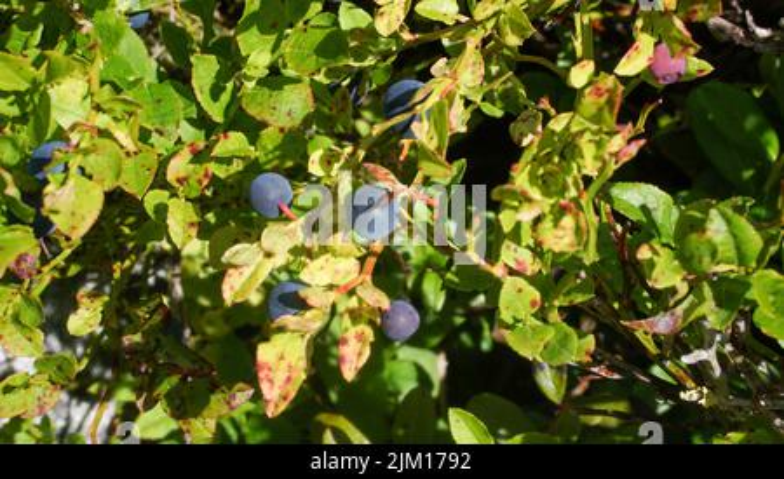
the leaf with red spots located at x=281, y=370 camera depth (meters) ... 0.227
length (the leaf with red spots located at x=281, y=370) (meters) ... 0.012
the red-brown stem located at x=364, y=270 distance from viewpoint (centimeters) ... 22.8
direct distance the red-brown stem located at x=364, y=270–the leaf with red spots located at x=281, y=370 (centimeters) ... 1.8
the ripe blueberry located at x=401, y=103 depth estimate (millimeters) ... 237
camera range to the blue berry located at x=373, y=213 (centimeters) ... 22.0
